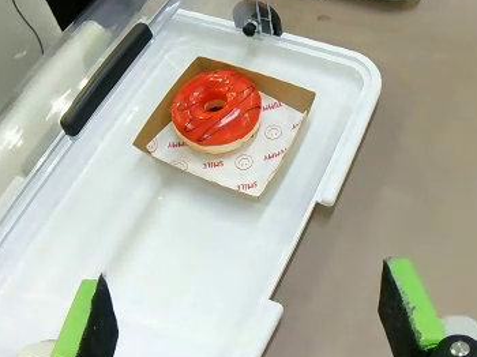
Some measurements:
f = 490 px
Query: The red donut @ (217, 108): how wide (mm)?
Result: 89
Query: I want to know how far the red donut @ (217, 108) is from the camera. Use mm.
Result: 495
